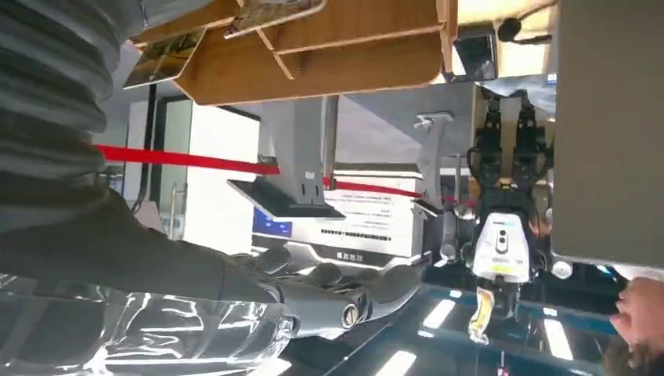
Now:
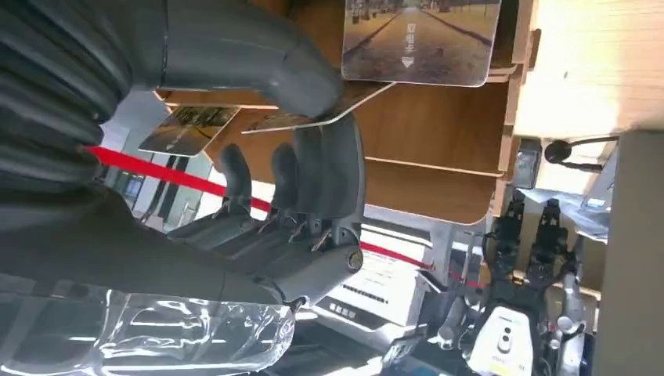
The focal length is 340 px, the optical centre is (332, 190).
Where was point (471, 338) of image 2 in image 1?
[471, 248]
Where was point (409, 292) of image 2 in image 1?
[409, 225]
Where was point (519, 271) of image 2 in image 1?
[505, 177]
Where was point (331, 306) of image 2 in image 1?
[338, 255]
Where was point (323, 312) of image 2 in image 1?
[333, 261]
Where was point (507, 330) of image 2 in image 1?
[502, 233]
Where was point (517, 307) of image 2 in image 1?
[508, 209]
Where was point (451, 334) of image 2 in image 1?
[452, 250]
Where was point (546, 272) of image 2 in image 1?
[530, 172]
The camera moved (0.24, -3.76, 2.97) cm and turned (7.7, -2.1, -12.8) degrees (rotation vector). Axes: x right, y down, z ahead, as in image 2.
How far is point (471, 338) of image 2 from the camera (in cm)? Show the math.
Same point in image 1: (471, 248)
Lens distortion: small
Without the rotation = (471, 248) rotated by (-7.7, 2.1, 12.8) degrees = (469, 330)
Disparity in y = 330 - 338 = -8 px, too small to triangulate
Estimated depth ~ 179.3 cm
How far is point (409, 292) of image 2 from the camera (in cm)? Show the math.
Same point in image 1: (409, 225)
Lens distortion: small
Without the rotation = (409, 225) rotated by (-7.7, 2.1, 12.8) degrees = (409, 291)
Disparity in y = 291 - 292 = -1 px, too small to triangulate
Estimated depth ~ 645.4 cm
